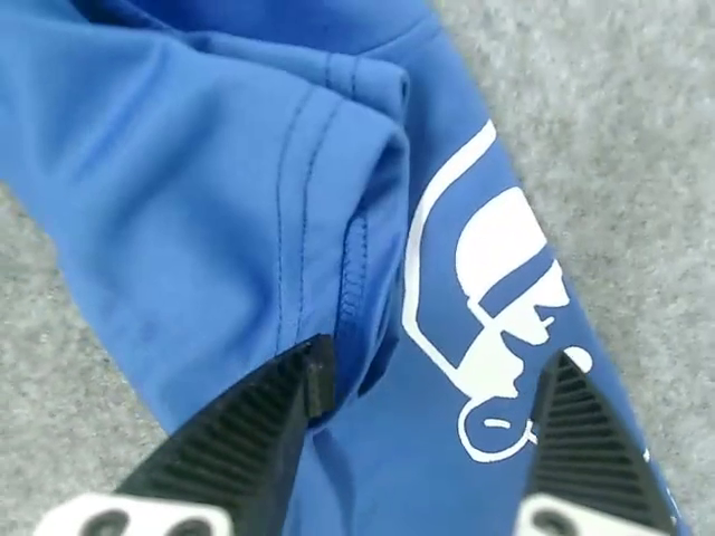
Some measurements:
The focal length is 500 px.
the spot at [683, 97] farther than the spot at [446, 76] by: 1 inch
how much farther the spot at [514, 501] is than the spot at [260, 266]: 2 inches
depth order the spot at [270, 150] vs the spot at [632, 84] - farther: the spot at [632, 84]
